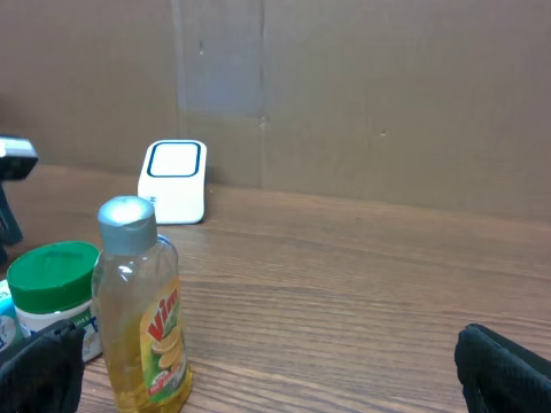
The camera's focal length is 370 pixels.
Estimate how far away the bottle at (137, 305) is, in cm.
21.9
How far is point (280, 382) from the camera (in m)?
0.298
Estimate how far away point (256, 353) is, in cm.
32.3
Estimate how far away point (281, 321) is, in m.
0.360
